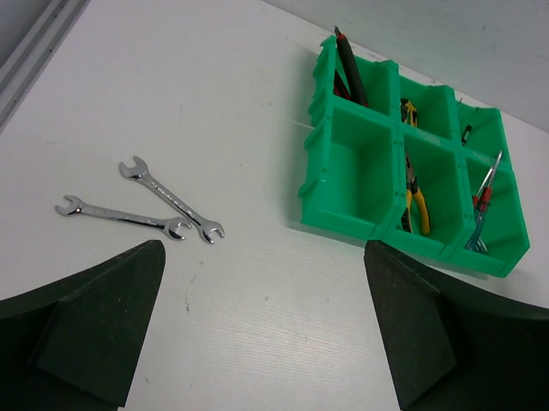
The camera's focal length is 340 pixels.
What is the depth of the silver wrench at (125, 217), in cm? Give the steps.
Physical size ≈ 12.6 cm
Edge pixels: (68, 205), (181, 229)
Apparent size = √((181 - 68)² + (229 - 205)²) = 116 px
Depth = focal length · physical size / apparent size = 340 · 12.6 / 116 = 36.9 cm
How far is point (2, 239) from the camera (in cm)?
34.4
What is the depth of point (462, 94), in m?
0.748
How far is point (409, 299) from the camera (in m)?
0.101
